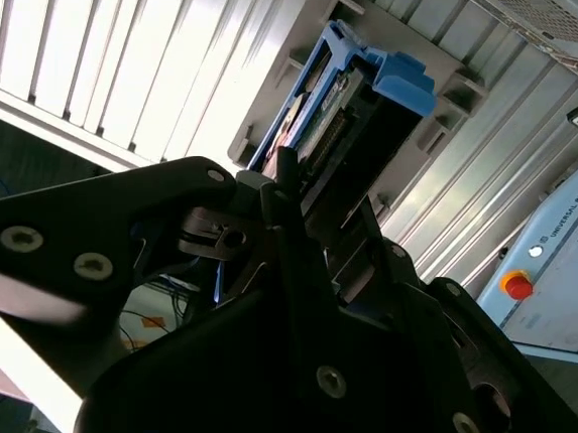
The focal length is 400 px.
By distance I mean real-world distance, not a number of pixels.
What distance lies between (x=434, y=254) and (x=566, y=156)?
192mm

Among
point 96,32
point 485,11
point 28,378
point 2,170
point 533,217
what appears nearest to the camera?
point 28,378

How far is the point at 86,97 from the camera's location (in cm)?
44.6

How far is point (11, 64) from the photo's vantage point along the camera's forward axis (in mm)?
430

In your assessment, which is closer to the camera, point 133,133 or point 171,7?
point 171,7

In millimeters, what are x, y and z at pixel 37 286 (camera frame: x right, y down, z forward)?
(-41, 11, 64)

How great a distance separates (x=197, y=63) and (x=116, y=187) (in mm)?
374

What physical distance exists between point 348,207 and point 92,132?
42.0cm

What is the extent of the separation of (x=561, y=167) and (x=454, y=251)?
0.160 m

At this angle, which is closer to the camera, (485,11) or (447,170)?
(485,11)

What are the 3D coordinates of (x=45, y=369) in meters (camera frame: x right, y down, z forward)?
(-0.040, 0.025, 0.065)

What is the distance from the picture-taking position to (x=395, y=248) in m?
0.130

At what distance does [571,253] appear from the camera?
49.4cm

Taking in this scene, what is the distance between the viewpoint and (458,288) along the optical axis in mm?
123

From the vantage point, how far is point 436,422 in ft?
0.225

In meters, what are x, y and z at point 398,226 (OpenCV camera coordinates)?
(0.142, 0.012, 0.518)

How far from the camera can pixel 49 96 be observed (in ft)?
1.464

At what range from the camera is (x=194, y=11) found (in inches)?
15.71

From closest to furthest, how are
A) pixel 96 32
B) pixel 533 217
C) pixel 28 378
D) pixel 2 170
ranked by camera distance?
pixel 28 378
pixel 96 32
pixel 533 217
pixel 2 170

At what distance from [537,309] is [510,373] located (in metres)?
0.537

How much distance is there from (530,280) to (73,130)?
0.592m

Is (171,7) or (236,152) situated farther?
(236,152)

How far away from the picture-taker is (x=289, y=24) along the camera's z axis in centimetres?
40.3
